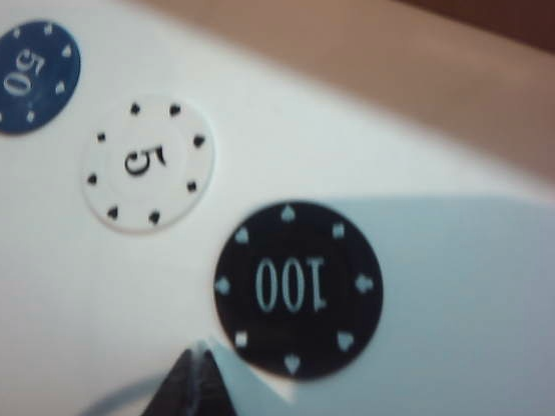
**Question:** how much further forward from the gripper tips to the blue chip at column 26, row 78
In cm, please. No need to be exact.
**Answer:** 7 cm.

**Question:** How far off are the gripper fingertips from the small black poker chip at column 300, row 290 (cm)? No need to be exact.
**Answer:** 3 cm.

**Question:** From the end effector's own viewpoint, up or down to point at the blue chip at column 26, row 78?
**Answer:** Up.

